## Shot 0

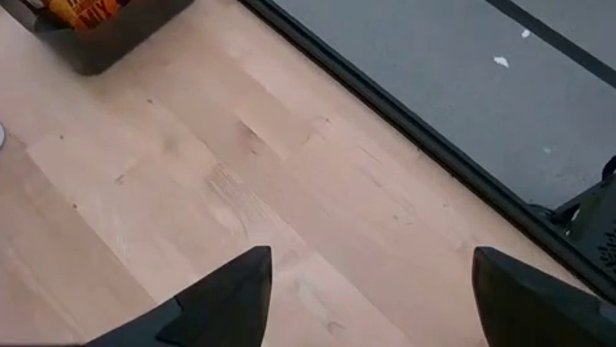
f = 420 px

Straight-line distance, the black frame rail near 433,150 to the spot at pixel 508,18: 1.43 metres.
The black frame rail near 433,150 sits 0.43 metres from the camera.
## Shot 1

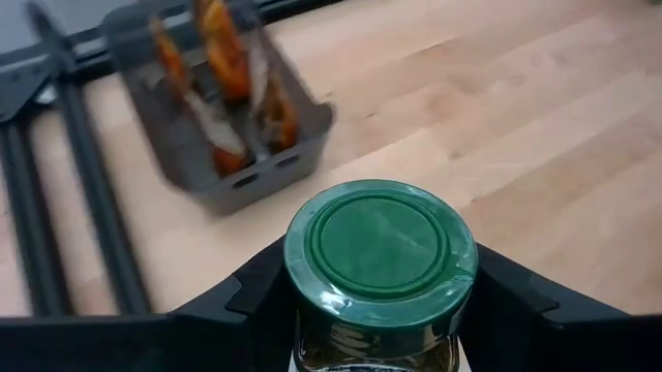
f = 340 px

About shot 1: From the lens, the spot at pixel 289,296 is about 0.08 metres away.
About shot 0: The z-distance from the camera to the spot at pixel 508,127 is 1.39 metres.
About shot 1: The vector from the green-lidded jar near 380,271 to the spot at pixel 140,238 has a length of 0.29 metres.
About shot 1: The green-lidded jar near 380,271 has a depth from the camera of 0.07 metres.
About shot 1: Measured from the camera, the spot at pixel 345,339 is 0.07 metres away.
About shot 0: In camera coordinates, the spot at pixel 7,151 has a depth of 0.47 metres.
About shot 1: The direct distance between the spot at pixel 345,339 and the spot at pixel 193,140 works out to 0.31 metres.
